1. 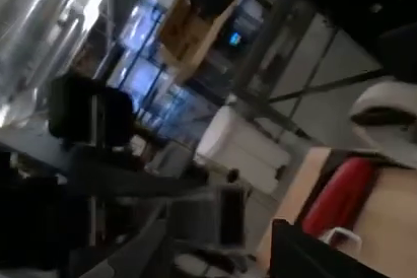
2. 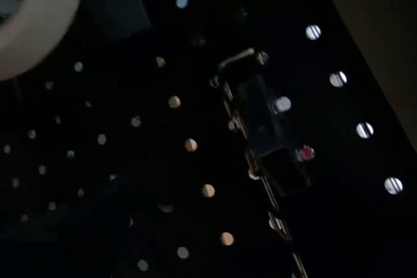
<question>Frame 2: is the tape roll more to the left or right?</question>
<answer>left</answer>
